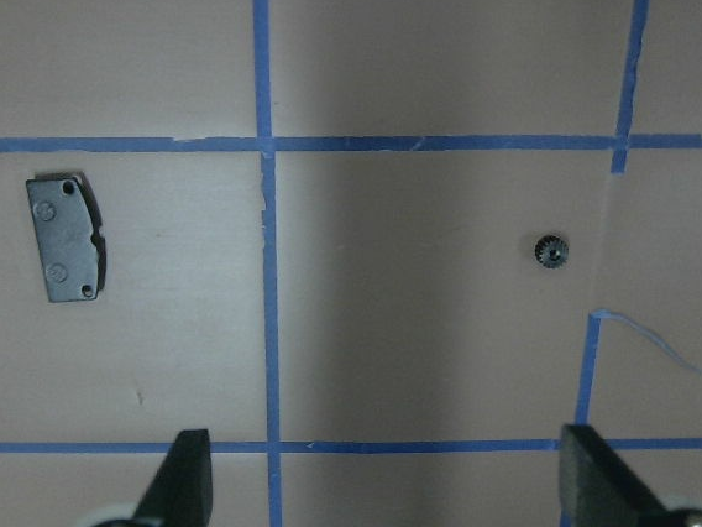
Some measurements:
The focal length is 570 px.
(1) wrist view, how much up or down to line the jaws with the small black toothed bearing gear at (551, 251)? Measure in cm.
Solution: 1.5 centimeters up
(2) Still short of the small black toothed bearing gear at (551, 251) after the jaws advance 40 centimeters straight ahead?
A: No
B: Yes
Solution: A
(3) Should the end effector go left or right so it's aligned with the small black toothed bearing gear at (551, 251)?
A: right
B: left
Solution: A
